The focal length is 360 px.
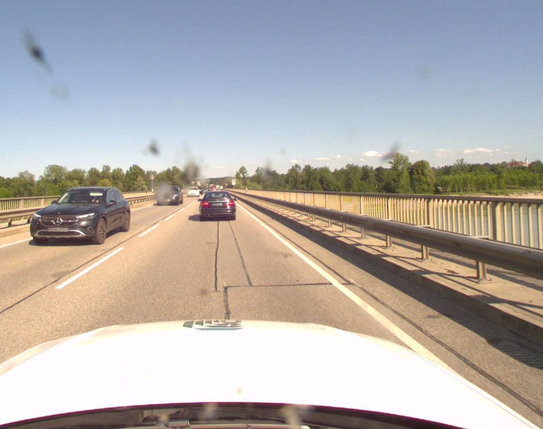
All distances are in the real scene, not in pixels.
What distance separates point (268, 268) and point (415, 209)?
446cm

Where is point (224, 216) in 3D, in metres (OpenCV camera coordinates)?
(-2.13, 0.07, 15.52)

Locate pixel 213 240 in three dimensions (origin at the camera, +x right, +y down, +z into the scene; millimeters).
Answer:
(-1748, 736, 10392)

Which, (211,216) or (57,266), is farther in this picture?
(211,216)

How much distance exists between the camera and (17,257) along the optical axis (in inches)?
284

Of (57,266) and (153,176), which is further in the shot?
(153,176)

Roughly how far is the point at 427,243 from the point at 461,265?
0.83 meters

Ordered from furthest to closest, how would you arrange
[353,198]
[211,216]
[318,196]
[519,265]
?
[318,196], [211,216], [353,198], [519,265]

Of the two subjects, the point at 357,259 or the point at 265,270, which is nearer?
the point at 265,270

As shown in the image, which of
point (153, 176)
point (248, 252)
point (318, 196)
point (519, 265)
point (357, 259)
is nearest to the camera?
point (519, 265)

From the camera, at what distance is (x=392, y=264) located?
6790 millimetres

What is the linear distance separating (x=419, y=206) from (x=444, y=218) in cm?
90

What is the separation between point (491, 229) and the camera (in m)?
7.03

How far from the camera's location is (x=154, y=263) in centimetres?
711

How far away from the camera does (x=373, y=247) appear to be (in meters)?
8.30

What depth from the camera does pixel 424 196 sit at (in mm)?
8852

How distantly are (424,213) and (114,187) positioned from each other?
927 cm

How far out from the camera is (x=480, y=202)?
7246 millimetres

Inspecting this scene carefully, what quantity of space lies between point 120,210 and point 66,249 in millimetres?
2949

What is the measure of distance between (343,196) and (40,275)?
10838 mm

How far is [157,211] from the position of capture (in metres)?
22.4

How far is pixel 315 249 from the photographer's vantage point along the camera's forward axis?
29.9 feet

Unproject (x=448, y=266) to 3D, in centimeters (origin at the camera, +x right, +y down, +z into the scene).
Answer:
(275, 78, 648)
